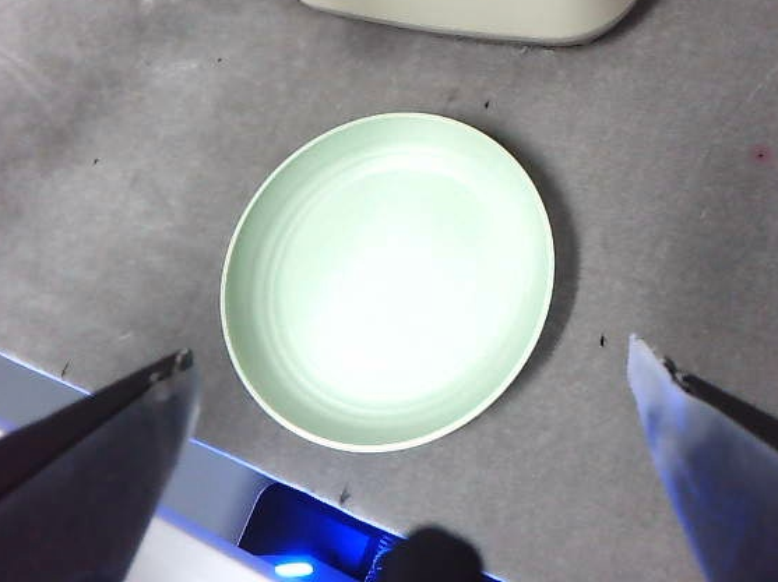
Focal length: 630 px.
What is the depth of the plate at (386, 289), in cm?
35.0
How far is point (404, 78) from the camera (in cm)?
42.3
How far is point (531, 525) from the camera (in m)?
0.313
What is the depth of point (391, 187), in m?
0.392
